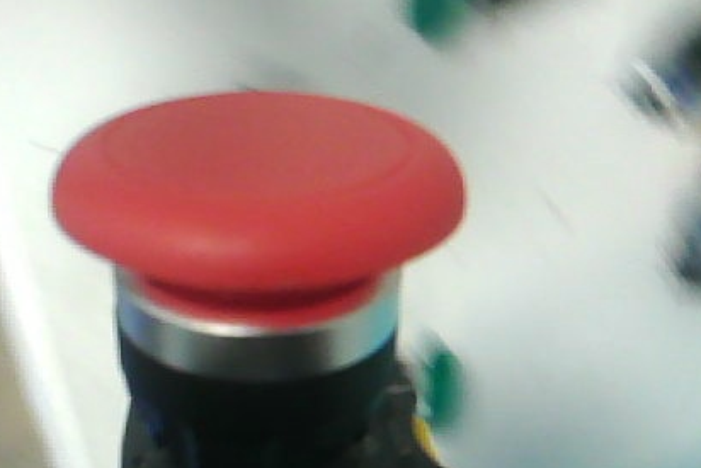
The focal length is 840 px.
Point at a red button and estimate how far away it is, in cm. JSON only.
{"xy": [235, 198], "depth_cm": 6.9}
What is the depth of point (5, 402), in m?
1.039
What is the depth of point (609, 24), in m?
0.384
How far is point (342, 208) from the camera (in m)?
0.069
